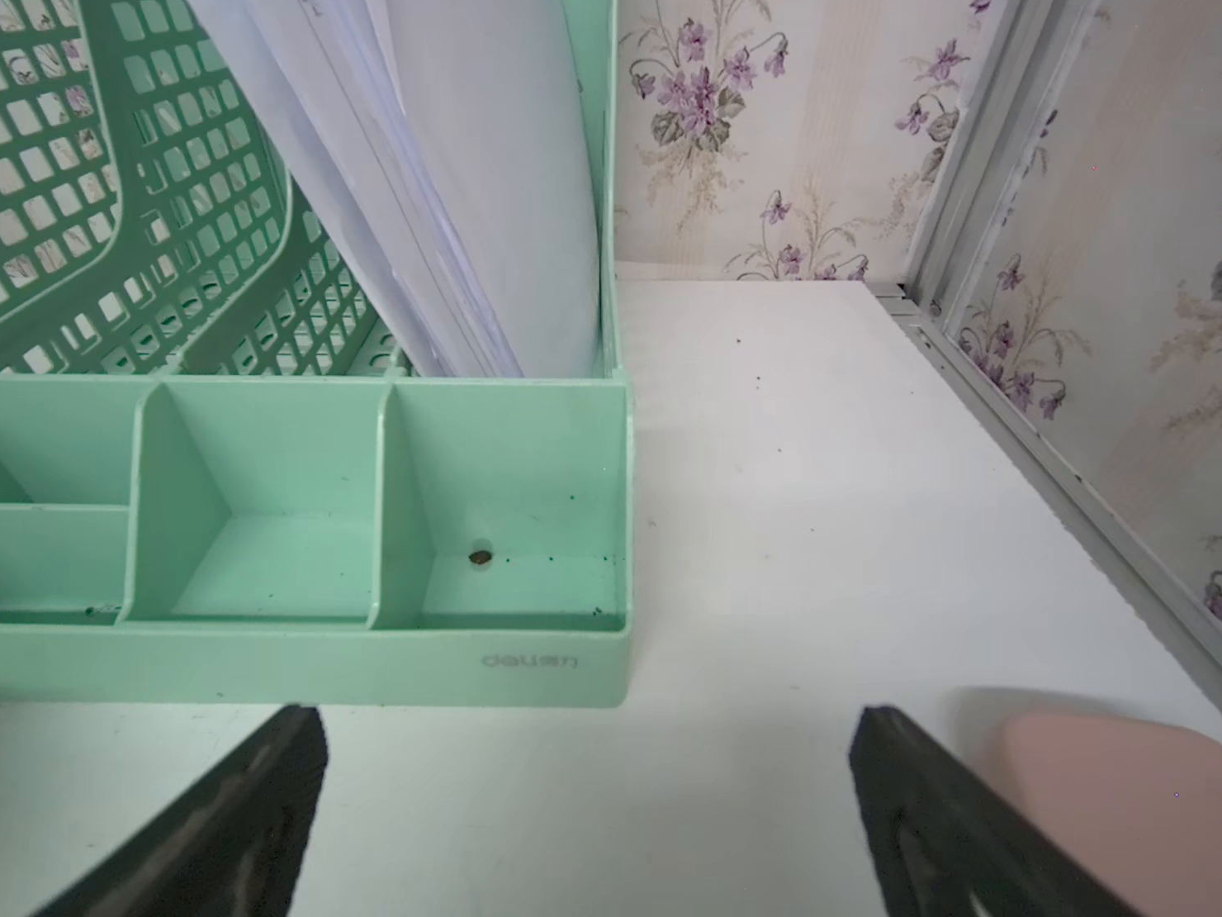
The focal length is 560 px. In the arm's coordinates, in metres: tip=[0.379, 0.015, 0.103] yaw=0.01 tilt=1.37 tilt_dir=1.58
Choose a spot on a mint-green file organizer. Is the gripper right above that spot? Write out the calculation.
Mint-green file organizer: pixel (208, 664)
Where the gripper would land: (574, 906)
Gap right in the image ≈ -0.119 m
Gap up in the image ≈ 0.052 m
Image right, in the arm's axes = (cos(yaw), sin(yaw)) = (cos(0.01), sin(0.01)) = (1.000, 0.010)
Image up, in the arm's axes = (-sin(yaw), cos(yaw)) = (-0.010, 1.000)
Move = gap right × image right + gap up × image up = -0.119 × (1.000, 0.010) + 0.052 × (-0.010, 1.000) = (-0.120, 0.051) m
Target = tip + move = (0.379, 0.015) + (-0.120, 0.051) = (0.259, 0.066) m
Distance to move = √((-0.120)² + 0.051²) = 0.130 m
Lined up (within 0.02 m)? 0.130 ≥ 0.02, so no
